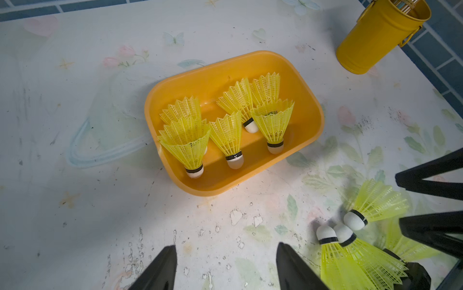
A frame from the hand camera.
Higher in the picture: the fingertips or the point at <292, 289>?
In the picture, the fingertips appear higher than the point at <292, 289>.

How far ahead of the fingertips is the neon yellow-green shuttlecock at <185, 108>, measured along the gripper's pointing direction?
Looks like 17.0cm.

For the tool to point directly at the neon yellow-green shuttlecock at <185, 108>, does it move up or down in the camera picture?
Up from the camera's view.

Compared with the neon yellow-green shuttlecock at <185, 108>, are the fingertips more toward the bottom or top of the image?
The fingertips are nearer the bottom of the image than the neon yellow-green shuttlecock at <185, 108>.

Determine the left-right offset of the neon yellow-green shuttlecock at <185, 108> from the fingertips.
Around 5.7cm left.

